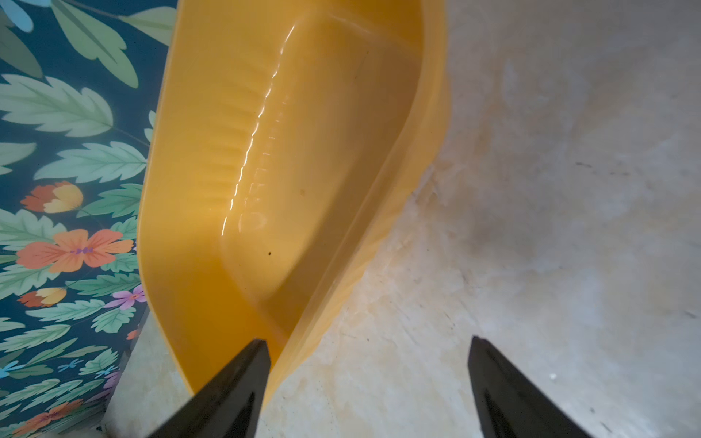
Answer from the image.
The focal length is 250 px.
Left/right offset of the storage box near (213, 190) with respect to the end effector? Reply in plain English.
The horizontal offset in the image from the tool tip to the storage box near (213, 190) is 12.7 centimeters to the left.
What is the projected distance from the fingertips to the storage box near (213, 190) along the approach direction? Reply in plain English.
Counting only the direction the gripper points, the storage box near (213, 190) is ahead of the jaw tips by 13.3 centimeters.
